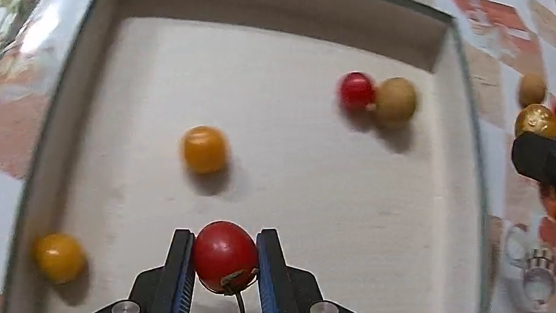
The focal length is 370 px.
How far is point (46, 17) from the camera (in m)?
0.203
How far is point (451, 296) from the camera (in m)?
0.155
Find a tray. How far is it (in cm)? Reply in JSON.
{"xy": [184, 40], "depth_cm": 20.0}
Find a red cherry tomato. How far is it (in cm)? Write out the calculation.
Pixel: (357, 89)
Opposite edges: (356, 72), (356, 110)
Size in the image = 110 − 72 = 38 px
True size ≈ 2.0 cm
Depth = focal length × true size / size in the image = 370 × 2.0 / 38 = 19.5 cm
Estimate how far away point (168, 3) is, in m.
0.209
